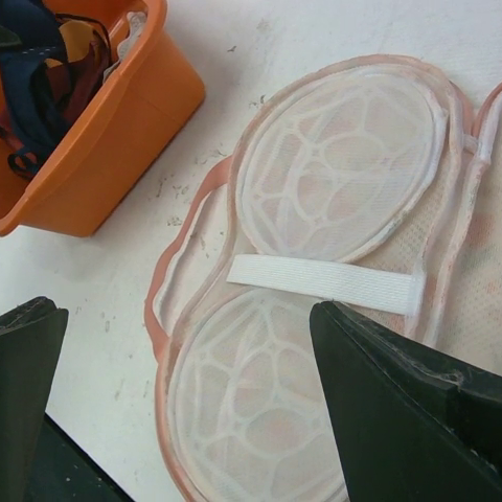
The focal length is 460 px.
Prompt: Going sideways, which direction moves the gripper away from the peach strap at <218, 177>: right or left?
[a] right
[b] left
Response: [b] left

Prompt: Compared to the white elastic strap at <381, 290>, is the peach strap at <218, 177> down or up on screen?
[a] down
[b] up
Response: [b] up

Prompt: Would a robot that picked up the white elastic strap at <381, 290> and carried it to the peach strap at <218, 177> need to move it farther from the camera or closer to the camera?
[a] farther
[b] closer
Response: [a] farther

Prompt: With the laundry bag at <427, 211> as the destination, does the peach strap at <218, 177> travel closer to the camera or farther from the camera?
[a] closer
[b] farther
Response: [a] closer

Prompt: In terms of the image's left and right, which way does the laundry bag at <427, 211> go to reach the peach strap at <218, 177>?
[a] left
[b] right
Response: [a] left

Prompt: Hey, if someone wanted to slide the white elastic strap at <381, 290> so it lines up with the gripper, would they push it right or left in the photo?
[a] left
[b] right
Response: [a] left

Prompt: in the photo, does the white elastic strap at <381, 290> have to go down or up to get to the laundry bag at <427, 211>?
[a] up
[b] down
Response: [a] up

